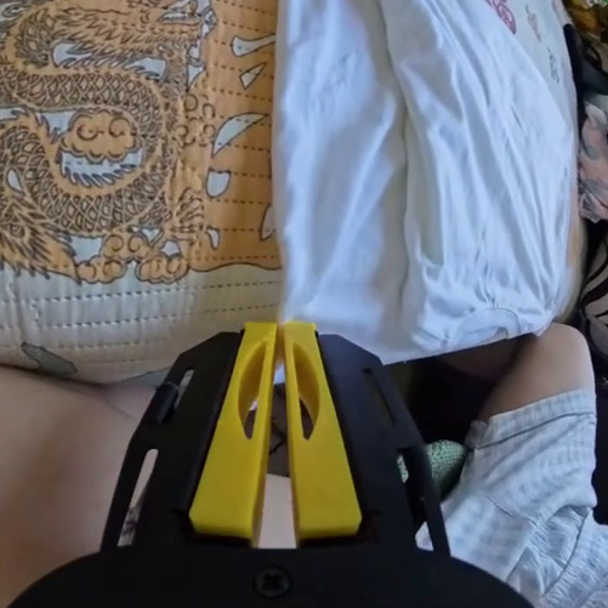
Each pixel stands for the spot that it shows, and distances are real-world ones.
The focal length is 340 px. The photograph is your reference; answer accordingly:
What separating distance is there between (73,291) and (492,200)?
34.0 cm

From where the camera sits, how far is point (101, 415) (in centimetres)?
16.7

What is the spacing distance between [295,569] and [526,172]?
1.491 feet

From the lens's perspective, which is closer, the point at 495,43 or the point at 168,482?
the point at 168,482

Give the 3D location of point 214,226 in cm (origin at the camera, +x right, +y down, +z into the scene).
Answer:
(-4.2, -3.7, 15.6)

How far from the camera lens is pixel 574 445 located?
0.379 meters

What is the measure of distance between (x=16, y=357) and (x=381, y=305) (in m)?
0.224

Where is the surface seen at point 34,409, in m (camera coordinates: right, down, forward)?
(-0.131, 0.051, 0.129)

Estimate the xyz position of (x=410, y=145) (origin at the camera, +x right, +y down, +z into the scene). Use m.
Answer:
(0.073, -0.107, 0.210)

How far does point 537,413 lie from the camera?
1.360 ft

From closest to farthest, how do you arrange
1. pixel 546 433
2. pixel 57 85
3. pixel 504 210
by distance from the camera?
pixel 57 85 → pixel 504 210 → pixel 546 433

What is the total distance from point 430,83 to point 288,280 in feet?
0.570

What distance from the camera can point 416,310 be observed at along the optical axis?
24.5cm

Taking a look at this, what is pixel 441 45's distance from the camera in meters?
0.184

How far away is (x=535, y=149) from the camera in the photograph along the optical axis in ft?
1.200

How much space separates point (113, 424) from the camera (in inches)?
6.75

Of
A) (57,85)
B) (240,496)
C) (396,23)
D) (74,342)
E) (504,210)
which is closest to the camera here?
(240,496)

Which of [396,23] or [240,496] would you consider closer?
[240,496]

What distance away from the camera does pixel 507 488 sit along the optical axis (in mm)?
312

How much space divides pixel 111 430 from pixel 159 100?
0.175 meters

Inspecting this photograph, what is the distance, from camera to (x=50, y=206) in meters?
0.110

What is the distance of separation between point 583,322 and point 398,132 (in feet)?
2.510

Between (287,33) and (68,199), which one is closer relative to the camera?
(68,199)
